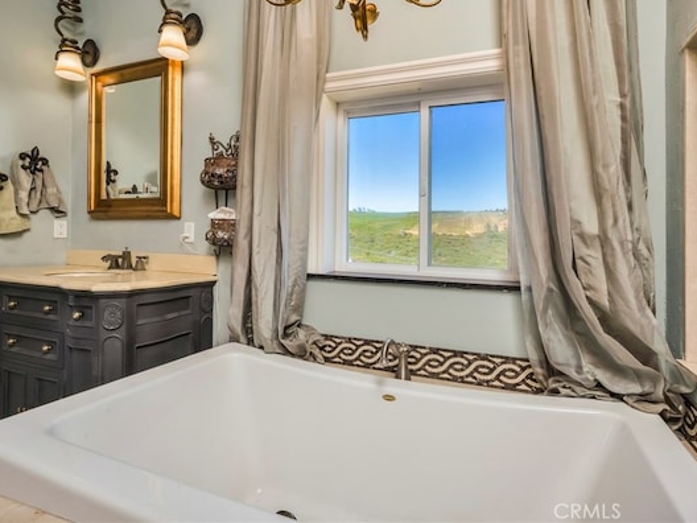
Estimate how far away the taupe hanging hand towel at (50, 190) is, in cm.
224.2
